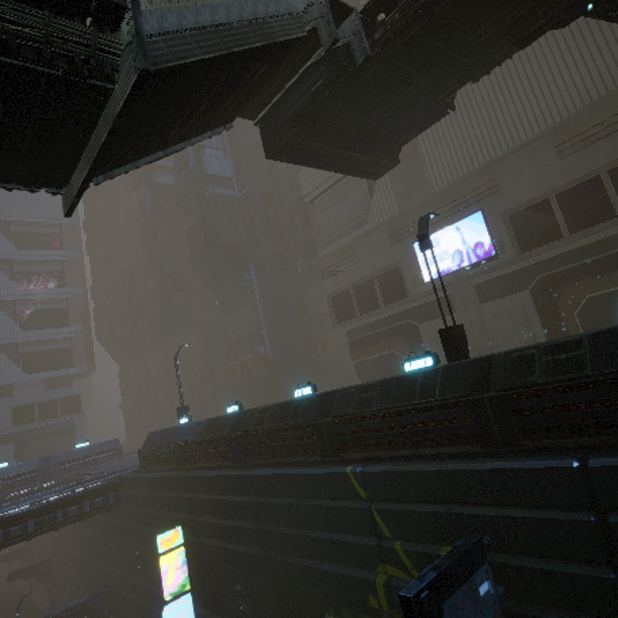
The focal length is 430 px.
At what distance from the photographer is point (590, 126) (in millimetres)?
21344

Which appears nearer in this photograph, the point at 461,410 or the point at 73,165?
the point at 73,165

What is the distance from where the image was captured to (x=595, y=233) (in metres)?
20.1

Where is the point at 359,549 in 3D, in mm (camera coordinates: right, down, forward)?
(1459, 6729, 12787)

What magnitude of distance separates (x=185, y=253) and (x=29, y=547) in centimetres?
3746

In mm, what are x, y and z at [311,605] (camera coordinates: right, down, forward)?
(153, 9555, 15022)

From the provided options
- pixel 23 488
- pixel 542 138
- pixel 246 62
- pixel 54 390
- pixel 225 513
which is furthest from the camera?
pixel 54 390

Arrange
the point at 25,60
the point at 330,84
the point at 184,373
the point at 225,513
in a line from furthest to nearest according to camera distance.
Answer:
1. the point at 184,373
2. the point at 225,513
3. the point at 330,84
4. the point at 25,60

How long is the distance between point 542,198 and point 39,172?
2231 cm

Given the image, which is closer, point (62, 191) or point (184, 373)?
point (62, 191)

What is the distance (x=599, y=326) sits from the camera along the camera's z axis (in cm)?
2047

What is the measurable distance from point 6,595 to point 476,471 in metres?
66.3

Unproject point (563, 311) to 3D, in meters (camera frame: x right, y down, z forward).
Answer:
(13.21, 0.11, 21.65)

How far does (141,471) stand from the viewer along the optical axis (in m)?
27.4

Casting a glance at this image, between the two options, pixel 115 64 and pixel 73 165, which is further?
pixel 73 165

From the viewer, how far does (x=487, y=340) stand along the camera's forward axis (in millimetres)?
24936

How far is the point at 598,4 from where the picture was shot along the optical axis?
32.8 feet

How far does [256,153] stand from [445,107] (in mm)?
32402

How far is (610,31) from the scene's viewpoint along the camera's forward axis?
1874 centimetres

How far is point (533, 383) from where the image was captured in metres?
9.12

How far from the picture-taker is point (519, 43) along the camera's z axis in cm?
1159

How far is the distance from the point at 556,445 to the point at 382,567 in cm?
618

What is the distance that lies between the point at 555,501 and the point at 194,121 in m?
12.4
